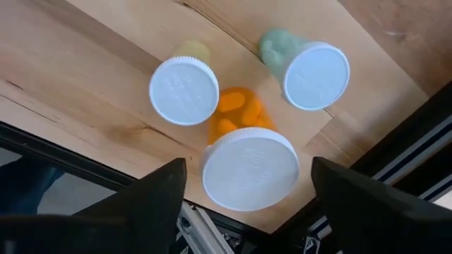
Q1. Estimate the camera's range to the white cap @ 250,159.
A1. 3.9 inches.

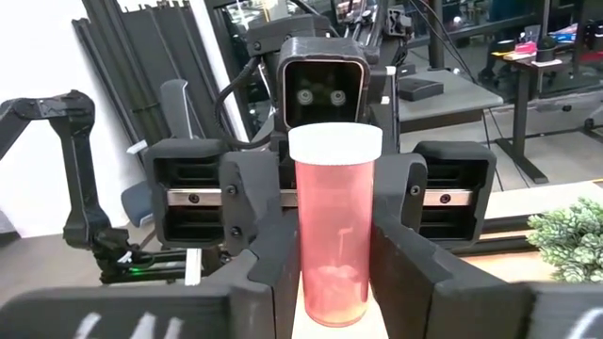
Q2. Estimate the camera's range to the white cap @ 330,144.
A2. 3.4 inches.

